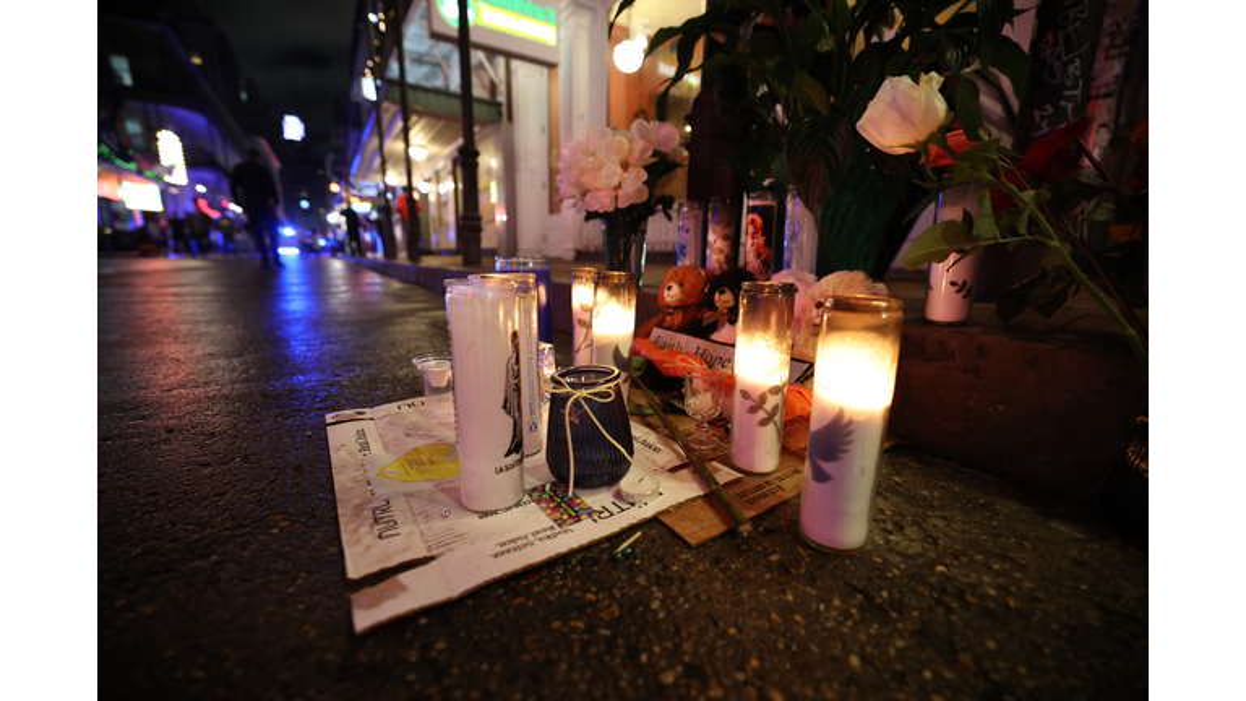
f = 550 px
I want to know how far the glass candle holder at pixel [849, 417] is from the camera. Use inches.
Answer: about 16.2 inches
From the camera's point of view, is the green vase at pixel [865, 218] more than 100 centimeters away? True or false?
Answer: false
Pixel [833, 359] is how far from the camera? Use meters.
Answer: about 0.417 meters
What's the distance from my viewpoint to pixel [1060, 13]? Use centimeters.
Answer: about 71.2 centimeters
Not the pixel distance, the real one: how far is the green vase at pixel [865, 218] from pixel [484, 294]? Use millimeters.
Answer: about 582 millimeters
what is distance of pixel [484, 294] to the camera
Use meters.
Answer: about 0.427 meters
